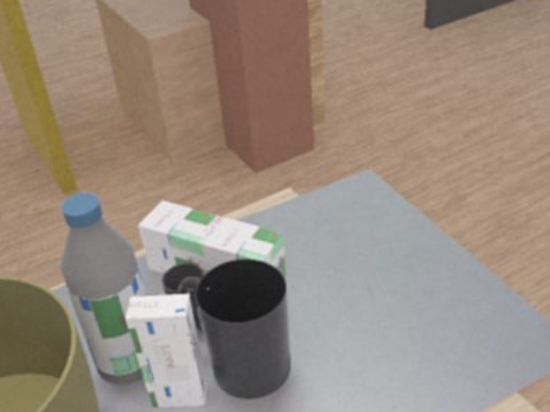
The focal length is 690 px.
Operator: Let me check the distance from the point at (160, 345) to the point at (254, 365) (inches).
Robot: around 3.2 in
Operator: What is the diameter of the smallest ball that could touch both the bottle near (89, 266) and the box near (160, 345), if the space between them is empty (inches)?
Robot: around 0.6 in
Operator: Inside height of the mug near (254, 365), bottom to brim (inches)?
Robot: around 3.9 in
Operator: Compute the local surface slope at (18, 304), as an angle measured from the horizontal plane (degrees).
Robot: around 89°
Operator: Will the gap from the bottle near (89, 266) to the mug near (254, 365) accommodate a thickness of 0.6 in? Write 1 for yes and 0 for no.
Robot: 1
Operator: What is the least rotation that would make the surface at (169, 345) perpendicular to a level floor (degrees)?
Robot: around 0°
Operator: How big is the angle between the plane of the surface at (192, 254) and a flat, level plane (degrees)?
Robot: around 90°
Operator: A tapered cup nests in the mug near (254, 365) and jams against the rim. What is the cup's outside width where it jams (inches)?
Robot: around 3.0 in
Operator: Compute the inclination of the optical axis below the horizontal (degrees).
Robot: around 38°
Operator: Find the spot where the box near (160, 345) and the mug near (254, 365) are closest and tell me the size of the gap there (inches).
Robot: around 0.2 in
